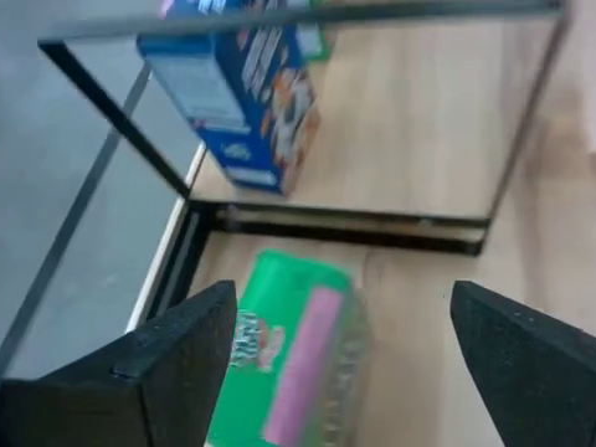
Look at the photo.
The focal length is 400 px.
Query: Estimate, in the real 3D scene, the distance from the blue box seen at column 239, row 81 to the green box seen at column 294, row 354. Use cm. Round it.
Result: ~12 centimetres
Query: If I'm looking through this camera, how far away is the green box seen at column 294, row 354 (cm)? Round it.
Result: Looks like 14 centimetres.
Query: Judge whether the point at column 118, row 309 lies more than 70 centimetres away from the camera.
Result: Yes
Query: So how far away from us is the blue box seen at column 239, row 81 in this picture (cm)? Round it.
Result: The camera is 19 centimetres from the blue box seen at column 239, row 81.
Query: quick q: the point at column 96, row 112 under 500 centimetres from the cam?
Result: Yes
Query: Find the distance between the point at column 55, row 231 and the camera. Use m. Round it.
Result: Roughly 1.59 metres from the viewpoint.
